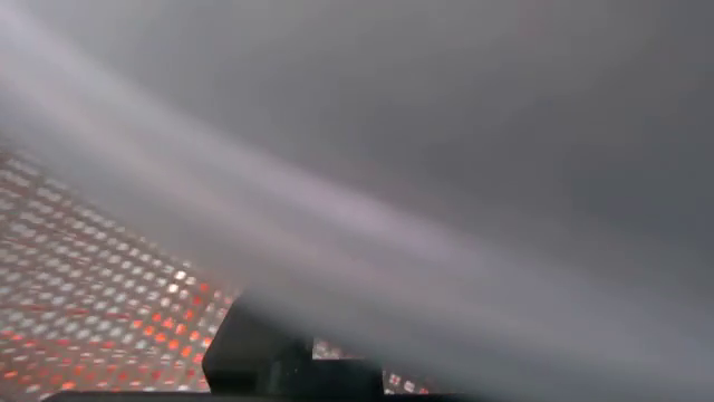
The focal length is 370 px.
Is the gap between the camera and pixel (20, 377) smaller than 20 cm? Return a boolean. False
